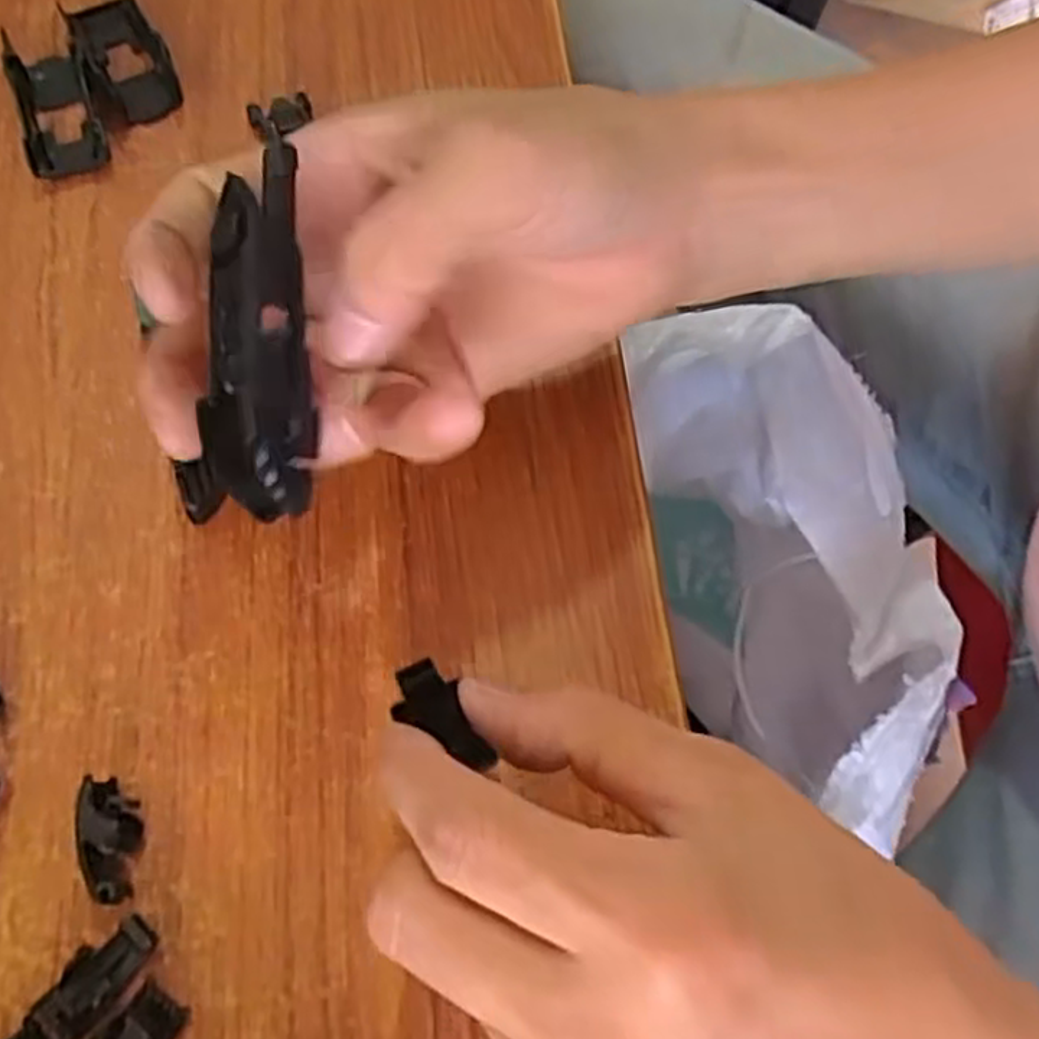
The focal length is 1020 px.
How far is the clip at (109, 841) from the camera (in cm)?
22.3
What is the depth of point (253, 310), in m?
0.19
